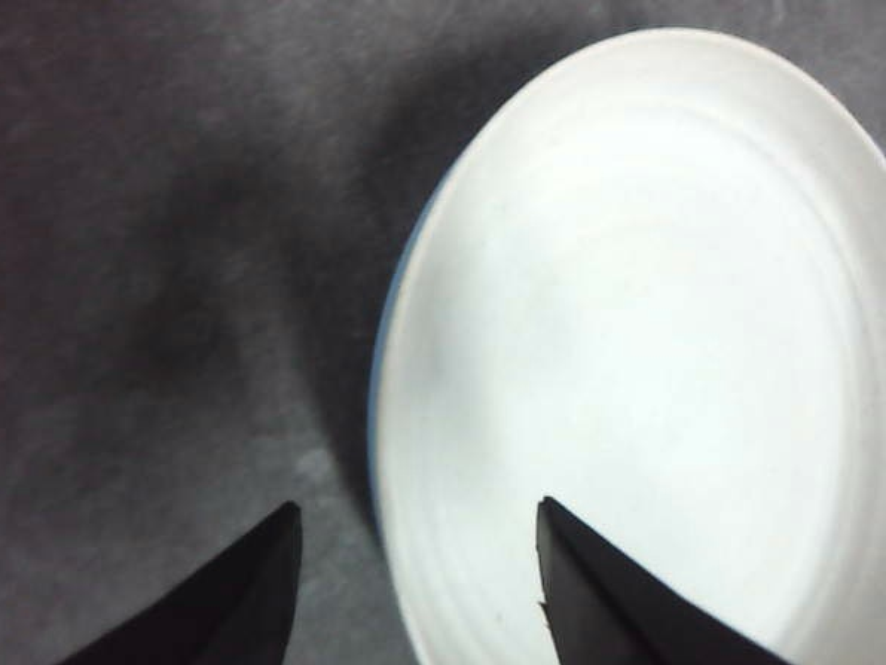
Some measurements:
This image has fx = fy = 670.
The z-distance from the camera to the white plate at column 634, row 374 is 19.6 centimetres.
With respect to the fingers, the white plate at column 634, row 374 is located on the right.
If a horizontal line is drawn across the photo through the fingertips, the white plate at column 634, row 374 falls above it.
